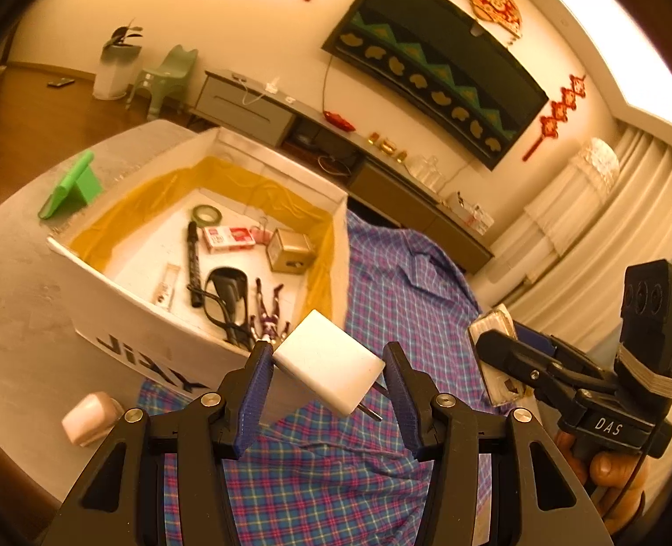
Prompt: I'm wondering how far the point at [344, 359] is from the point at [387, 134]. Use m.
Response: 1.857

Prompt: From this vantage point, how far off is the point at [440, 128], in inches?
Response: 62.2

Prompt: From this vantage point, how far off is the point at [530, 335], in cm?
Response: 17.0

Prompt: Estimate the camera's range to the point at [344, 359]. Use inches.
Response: 4.3

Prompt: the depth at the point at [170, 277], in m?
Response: 0.270

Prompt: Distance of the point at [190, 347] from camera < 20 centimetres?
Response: Yes

